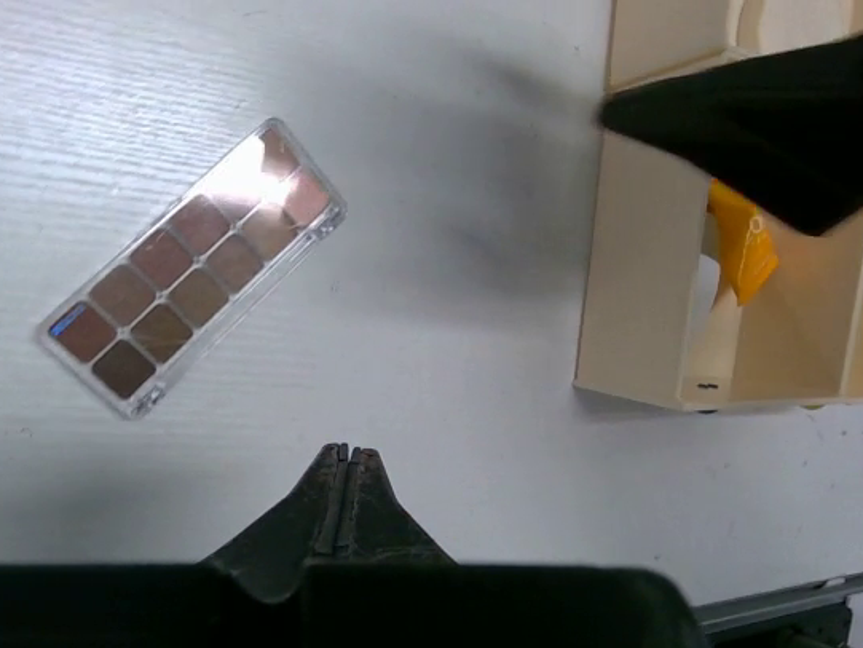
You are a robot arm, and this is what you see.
In gripper-forward terms, how far away is the orange white-capped tube from the tips? Roughly is fine.
Answer:
Approximately 216 millimeters.
In gripper-forward terms, how far away is the long brown-pink palette from the tips? Roughly is fine.
Answer:
Approximately 114 millimeters.
Measure the sideways offset of the orange white-capped tube from the jaws. Roughly is fine.
Answer:
Right: 223 millimeters.
To center the gripper on the long brown-pink palette, go left or right?
Answer:
Left.
